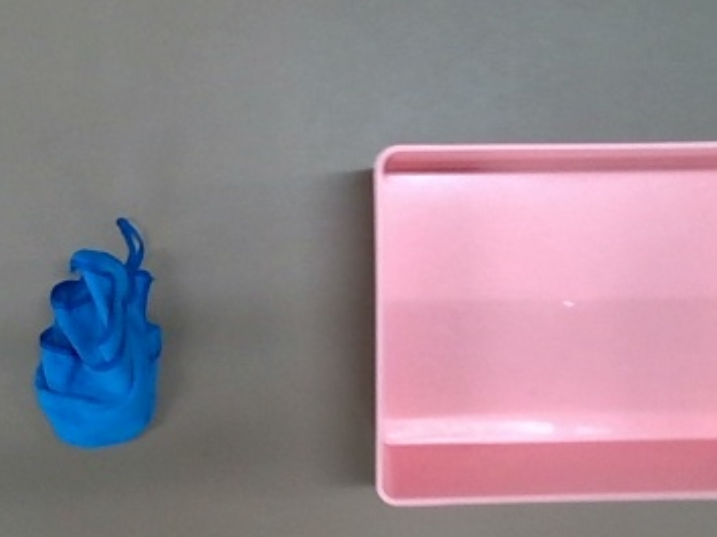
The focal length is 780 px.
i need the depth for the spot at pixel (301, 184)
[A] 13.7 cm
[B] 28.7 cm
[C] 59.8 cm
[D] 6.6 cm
[C]
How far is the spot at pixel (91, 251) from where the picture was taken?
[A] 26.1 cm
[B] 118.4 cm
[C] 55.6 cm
[C]
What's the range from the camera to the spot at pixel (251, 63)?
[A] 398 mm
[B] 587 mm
[B]
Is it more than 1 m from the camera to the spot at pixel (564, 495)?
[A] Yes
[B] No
[B]
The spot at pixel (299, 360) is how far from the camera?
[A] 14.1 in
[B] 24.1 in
[B]
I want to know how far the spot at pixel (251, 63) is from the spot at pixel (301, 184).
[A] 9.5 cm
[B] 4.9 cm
[A]
